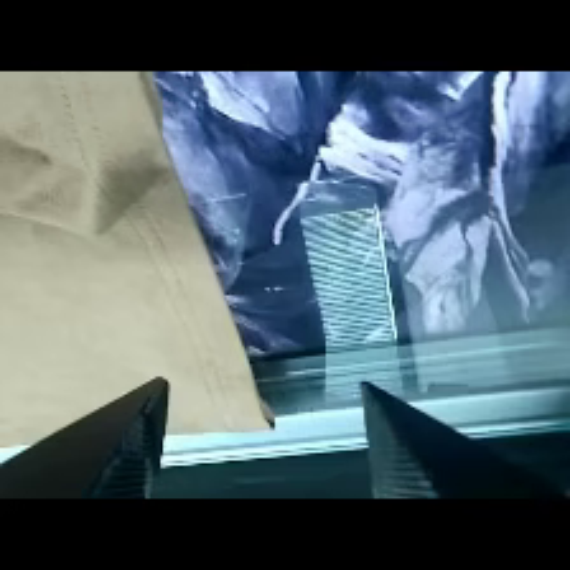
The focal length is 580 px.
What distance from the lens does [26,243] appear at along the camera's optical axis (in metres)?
0.230

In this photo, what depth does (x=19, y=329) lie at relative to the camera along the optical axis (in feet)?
0.890

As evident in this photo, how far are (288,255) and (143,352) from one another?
88 millimetres

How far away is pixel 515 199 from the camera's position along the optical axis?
8.51 inches

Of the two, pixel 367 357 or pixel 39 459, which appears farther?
pixel 367 357

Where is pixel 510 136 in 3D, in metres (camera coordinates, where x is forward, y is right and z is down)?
(0.196, 0.087, -0.060)

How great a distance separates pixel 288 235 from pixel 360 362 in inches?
3.62

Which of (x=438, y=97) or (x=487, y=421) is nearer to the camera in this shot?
(x=438, y=97)

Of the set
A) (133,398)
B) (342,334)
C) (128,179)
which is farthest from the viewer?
(342,334)

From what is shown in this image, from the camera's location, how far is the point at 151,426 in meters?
0.145

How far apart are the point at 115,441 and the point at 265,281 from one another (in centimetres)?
14.1

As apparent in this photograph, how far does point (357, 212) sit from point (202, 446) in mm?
191

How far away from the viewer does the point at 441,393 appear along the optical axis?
0.310 meters

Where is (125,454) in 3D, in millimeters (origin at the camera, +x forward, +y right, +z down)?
(128, -27, 30)

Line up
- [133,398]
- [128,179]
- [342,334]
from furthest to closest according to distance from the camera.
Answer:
[342,334] > [128,179] > [133,398]

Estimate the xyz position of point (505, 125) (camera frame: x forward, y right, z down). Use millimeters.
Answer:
(193, 85, -63)

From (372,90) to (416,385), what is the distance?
0.555 ft

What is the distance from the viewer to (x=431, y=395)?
312mm

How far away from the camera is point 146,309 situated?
0.845 feet

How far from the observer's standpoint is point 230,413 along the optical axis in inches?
11.10

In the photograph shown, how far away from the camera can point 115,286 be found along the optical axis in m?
0.249

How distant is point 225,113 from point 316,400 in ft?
0.577
